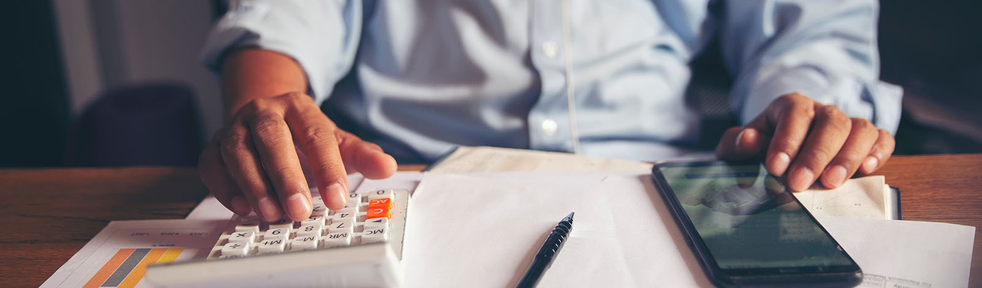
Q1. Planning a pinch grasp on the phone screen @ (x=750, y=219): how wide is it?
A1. 2.3 inches

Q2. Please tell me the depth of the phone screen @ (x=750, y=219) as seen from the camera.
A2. 13.6 inches

